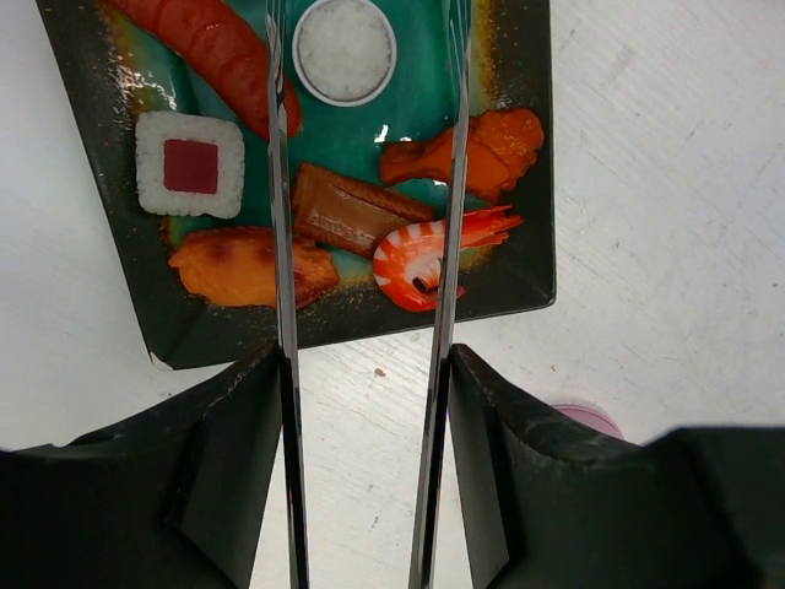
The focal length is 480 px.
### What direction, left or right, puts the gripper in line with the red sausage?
left

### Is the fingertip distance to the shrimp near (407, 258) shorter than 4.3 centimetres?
nope

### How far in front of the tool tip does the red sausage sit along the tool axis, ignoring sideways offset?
roughly 11.4 centimetres

